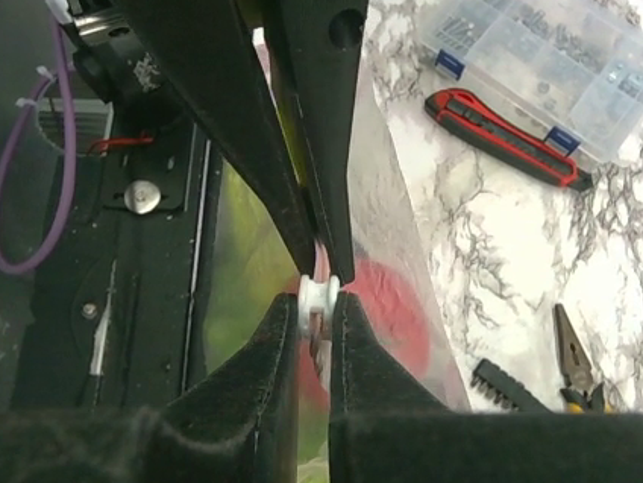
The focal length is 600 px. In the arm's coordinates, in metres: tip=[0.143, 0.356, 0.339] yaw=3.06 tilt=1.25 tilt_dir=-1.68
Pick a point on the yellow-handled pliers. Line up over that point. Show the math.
Yellow-handled pliers: at (583, 394)
Spot straight below the gripper: (308, 411)
Error right in the image ≈ 0.211 m
Error up in the image ≈ 0.009 m
Image right, in the arm's axes = (cos(yaw), sin(yaw)) = (cos(3.06), sin(3.06)) = (-0.997, 0.082)
Image up, in the arm's axes = (-sin(yaw), cos(yaw)) = (-0.082, -0.997)
Move = error right × image right + error up × image up = 0.211 × (-0.997, 0.082) + 0.009 × (-0.082, -0.997) = (-0.211, 0.008) m
New position = tip + move = (0.143, 0.356) + (-0.211, 0.008) = (-0.068, 0.364) m
Distance to move = √((-0.211)² + 0.008²) = 0.211 m
Lined up already (within 0.02 m)? 0.211 ≥ 0.02, so no
